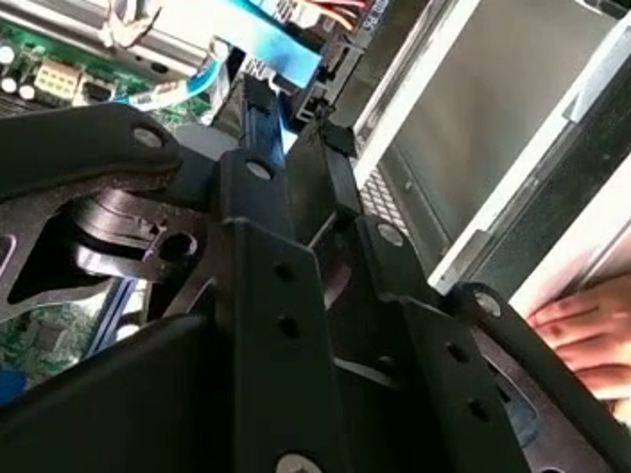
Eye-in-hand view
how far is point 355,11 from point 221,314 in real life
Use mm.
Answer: ~138 millimetres.
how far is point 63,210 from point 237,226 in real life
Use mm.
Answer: ~26 millimetres.
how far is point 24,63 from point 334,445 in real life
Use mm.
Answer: ~318 millimetres.
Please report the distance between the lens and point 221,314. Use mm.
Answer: ~87 millimetres.
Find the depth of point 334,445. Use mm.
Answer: ~72 millimetres.
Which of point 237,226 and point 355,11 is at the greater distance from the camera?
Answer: Point 355,11.
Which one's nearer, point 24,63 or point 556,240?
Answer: Point 556,240.
